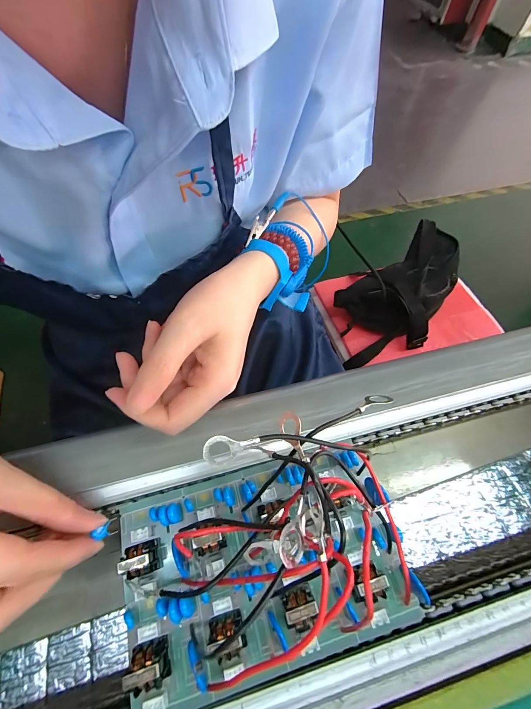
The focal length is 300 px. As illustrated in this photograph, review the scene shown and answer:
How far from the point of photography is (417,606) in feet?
0.571

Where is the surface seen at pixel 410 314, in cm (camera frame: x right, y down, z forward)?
(23.6, -6.8, 50.5)

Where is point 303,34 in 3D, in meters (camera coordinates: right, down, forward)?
(0.021, -0.188, 0.177)

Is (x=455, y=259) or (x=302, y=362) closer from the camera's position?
(x=302, y=362)

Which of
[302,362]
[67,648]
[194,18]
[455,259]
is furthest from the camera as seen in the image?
[455,259]

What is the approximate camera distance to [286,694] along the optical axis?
5.90 inches

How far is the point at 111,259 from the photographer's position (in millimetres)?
208

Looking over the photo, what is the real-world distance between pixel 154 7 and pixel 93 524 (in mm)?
247

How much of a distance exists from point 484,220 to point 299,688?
86.85 inches

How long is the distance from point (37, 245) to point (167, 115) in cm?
13.2

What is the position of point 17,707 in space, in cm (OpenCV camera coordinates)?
(-17.8, 25.1, 21.3)

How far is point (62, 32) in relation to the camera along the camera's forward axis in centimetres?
13.6

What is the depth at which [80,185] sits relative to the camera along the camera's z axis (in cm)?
16.8

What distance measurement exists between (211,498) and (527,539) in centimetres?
28.9

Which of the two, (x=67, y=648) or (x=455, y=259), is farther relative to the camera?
(x=455, y=259)

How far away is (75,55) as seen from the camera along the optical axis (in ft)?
0.474

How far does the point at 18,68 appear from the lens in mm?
126

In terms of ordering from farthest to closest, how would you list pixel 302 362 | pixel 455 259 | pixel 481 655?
pixel 455 259 > pixel 302 362 > pixel 481 655

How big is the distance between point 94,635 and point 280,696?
0.171m

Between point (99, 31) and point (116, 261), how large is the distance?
11.5cm

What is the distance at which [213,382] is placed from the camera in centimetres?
17.5

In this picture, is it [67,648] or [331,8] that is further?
[67,648]

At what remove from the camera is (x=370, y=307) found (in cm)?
53.1
